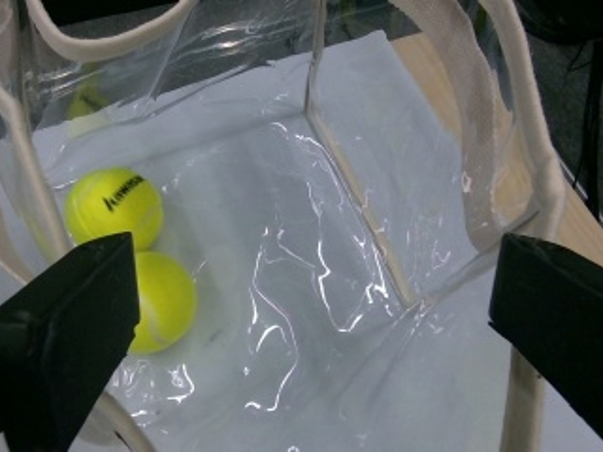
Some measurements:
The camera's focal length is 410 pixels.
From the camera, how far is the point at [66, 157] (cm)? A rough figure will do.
34 cm
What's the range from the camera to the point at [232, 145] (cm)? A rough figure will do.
36 cm
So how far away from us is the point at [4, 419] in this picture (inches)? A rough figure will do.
2 in
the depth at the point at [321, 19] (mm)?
285 mm
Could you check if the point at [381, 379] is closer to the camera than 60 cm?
Yes
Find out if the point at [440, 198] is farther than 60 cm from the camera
No
